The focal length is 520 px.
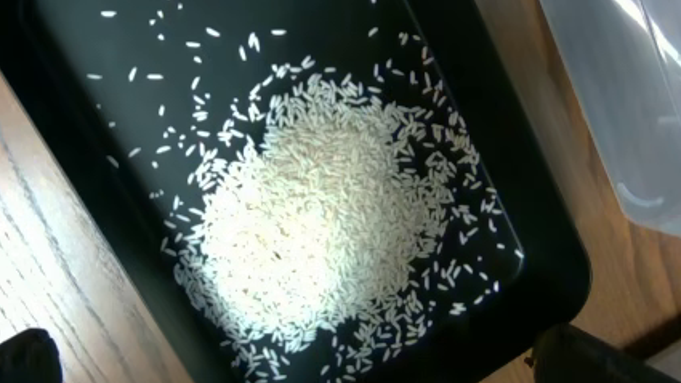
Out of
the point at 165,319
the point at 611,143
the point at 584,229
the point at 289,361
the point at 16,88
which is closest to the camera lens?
the point at 16,88

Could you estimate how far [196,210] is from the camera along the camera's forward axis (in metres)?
0.24

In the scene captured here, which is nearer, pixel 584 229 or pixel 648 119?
pixel 648 119

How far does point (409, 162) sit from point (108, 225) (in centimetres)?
14.9

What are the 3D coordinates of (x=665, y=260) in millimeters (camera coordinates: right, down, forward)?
(193, 41, 329)

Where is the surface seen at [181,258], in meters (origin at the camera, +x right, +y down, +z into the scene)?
(-0.077, 0.032, 0.247)

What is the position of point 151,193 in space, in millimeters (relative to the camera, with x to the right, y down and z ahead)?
(-90, 1, 239)

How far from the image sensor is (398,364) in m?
0.28

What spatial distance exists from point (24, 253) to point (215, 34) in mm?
135

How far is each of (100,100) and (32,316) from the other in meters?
0.11

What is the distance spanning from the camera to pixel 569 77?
0.958ft

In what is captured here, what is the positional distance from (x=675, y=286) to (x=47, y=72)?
367 millimetres

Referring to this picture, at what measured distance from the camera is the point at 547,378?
9.9cm

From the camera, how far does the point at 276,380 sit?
268 millimetres

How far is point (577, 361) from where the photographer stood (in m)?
0.09

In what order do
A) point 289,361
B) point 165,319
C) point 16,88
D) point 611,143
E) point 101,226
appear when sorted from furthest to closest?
point 611,143 → point 289,361 → point 165,319 → point 101,226 → point 16,88

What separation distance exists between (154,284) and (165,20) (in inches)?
4.86

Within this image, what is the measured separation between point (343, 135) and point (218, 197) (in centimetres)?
6.9

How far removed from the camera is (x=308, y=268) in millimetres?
264

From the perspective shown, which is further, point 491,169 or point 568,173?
point 568,173

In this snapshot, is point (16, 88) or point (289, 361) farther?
point (289, 361)

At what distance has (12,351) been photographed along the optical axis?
0.08 metres

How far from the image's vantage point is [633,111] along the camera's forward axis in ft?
0.85
